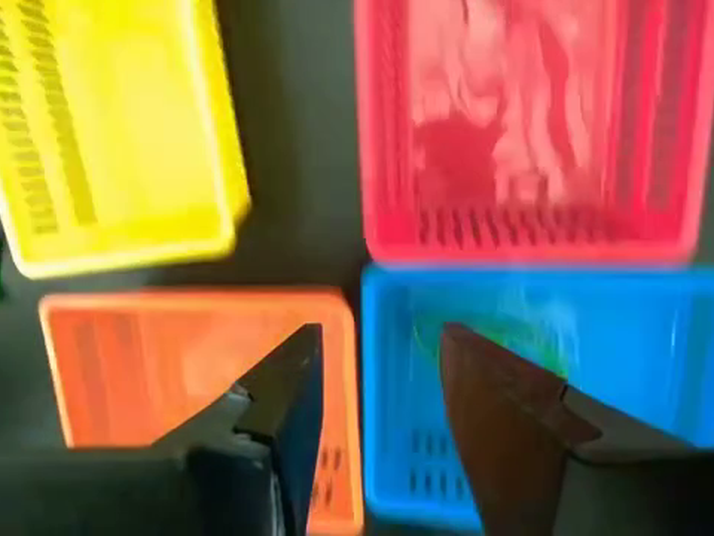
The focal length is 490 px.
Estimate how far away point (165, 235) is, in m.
0.23
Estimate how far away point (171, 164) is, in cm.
25.6
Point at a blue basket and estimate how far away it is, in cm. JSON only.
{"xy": [679, 343], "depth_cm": 22.2}
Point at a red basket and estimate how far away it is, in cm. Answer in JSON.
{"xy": [536, 99], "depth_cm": 21.2}
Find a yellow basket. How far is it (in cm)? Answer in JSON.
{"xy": [94, 76], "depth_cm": 25.6}
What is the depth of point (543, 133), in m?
0.21
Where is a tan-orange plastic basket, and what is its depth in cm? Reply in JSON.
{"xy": [153, 350], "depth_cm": 28.7}
